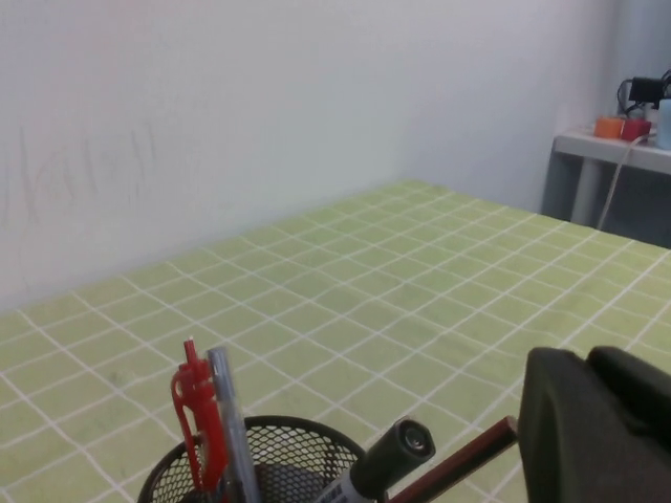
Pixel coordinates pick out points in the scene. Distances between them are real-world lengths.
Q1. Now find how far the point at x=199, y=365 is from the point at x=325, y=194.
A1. Roughly 58 cm

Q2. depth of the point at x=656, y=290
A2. Roughly 61 cm

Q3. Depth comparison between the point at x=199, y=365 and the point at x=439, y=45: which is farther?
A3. The point at x=439, y=45

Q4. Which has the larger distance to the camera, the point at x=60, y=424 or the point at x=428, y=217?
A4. The point at x=428, y=217

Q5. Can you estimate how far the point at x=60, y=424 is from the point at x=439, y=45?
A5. Roughly 71 cm

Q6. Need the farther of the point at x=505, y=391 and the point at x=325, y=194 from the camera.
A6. The point at x=325, y=194

